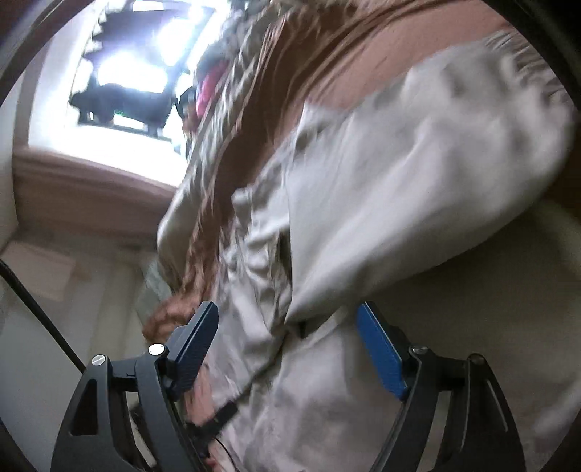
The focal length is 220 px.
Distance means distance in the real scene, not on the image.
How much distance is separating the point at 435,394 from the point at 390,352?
29mm

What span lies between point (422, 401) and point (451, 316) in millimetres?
82

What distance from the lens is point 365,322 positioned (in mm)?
104

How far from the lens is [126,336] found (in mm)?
1040

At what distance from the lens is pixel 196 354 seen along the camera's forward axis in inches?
3.25

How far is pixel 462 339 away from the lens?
9.1 centimetres

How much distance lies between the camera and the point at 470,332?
8.8cm

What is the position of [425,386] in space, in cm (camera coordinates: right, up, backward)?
(4.3, -4.5, -5.1)

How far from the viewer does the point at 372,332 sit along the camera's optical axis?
9.5cm

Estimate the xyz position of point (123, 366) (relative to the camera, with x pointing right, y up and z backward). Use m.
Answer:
(-0.062, -0.047, -0.060)

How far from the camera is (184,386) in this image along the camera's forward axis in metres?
0.066

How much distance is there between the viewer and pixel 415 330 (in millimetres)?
122

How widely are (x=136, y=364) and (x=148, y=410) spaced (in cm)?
2.4

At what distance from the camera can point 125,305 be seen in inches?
46.79

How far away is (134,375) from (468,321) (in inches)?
6.29

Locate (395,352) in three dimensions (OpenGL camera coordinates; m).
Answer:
(0.041, -0.041, -0.072)
